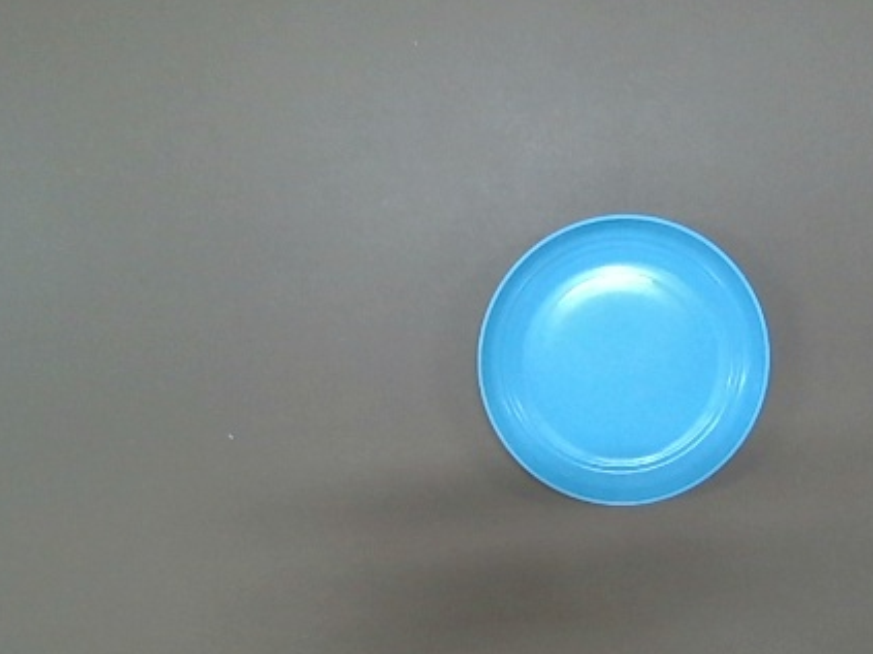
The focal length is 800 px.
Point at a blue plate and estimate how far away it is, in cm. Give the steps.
Position in the image: (624, 360)
Endpoints: (477, 360), (770, 360)
Apparent size = 770 - 477 = 293 px
Physical size ≈ 19.8 cm
Depth = focal length × physical size / apparent size = 800 × 19.8 / 293 = 54.1 cm
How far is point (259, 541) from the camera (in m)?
0.578
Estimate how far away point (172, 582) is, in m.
0.582
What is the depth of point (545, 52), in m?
0.539
